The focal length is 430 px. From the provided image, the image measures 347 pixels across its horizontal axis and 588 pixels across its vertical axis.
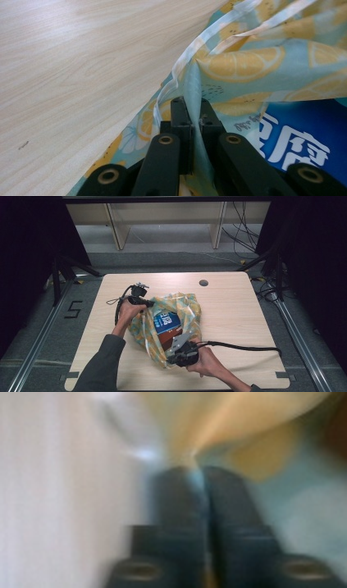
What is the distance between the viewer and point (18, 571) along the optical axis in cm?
15.1

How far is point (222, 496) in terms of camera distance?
91 millimetres

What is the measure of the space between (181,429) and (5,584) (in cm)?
8.4

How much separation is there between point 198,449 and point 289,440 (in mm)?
62

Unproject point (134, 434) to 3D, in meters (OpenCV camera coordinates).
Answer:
(-0.011, -0.016, 0.120)

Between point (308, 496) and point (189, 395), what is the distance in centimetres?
7.2

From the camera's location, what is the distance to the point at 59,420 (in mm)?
170

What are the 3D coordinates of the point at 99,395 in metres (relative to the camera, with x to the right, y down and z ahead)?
(-0.031, -0.039, 0.173)

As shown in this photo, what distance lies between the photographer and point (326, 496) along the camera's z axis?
0.17 m

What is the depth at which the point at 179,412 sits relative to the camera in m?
0.13

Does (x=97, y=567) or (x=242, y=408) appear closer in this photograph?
(x=242, y=408)

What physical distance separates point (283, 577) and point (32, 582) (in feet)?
0.35

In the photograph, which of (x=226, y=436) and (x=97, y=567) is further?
(x=97, y=567)

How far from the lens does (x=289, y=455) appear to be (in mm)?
173

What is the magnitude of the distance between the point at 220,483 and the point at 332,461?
0.312ft

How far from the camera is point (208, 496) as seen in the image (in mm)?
94

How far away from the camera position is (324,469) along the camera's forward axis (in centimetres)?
17.4

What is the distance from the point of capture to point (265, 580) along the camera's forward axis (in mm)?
73

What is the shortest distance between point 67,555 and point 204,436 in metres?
0.07

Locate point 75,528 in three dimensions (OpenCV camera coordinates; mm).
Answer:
(-36, 14, 156)
